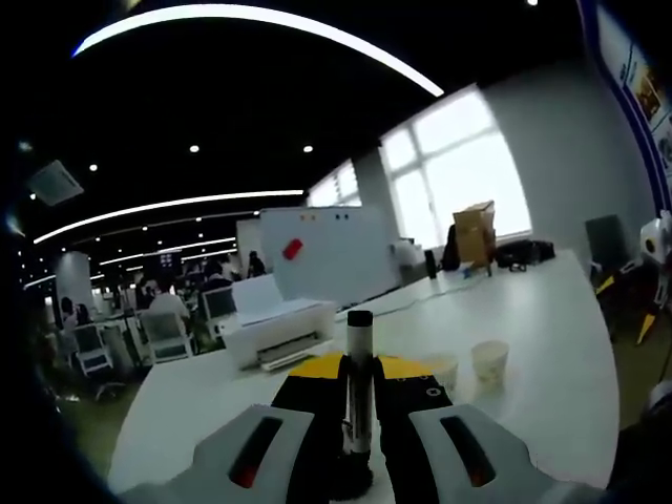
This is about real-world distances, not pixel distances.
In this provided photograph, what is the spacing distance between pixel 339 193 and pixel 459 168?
244.0cm

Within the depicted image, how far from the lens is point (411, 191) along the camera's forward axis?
2860 mm

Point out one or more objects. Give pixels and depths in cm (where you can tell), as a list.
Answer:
- table (546, 315)
- whiteboard marker (360, 383): 10.2 cm

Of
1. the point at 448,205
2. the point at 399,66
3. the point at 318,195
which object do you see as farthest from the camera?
the point at 318,195

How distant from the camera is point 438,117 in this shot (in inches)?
87.75

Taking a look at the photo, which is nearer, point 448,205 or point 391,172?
point 448,205

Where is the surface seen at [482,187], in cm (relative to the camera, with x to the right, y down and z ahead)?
(139.0, -71.3, 204.9)

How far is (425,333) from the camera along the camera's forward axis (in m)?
0.669

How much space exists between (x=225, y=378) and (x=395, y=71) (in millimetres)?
3071

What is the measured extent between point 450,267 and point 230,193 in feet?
12.731

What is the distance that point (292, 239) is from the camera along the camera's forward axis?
1136 mm

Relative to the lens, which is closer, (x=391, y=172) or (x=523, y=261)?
(x=523, y=261)

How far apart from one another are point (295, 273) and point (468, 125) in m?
2.384

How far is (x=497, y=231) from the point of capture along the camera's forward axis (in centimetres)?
201.6

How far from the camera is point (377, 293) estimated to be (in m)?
1.460

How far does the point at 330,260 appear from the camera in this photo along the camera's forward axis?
1265 millimetres

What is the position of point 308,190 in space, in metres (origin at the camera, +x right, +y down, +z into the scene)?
(-1.079, -1.443, 4.913)

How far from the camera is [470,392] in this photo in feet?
1.024
